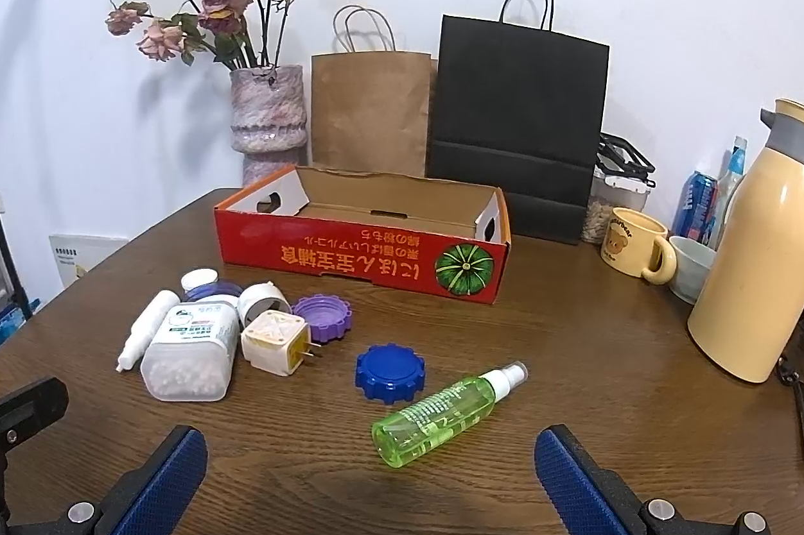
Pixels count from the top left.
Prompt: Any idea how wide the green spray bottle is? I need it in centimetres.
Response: Approx. 3.0 cm.

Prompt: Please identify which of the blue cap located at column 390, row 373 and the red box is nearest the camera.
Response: The blue cap.

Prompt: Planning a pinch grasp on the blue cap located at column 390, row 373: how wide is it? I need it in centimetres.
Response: Approx. 5.1 cm.

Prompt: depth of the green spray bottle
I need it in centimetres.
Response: Approx. 23.2 cm.

